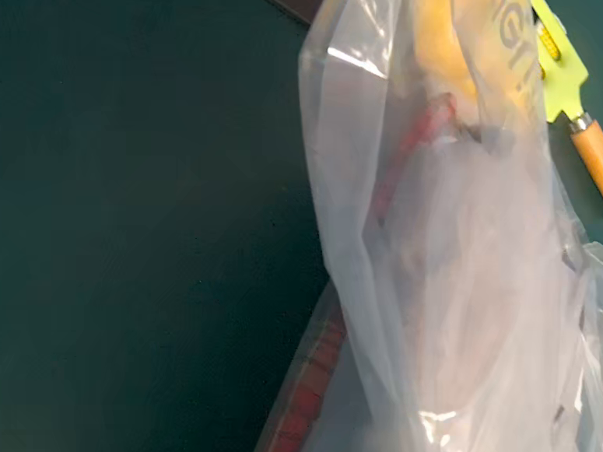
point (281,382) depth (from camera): 26 centimeters
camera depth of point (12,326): 23 centimeters
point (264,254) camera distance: 26 centimeters
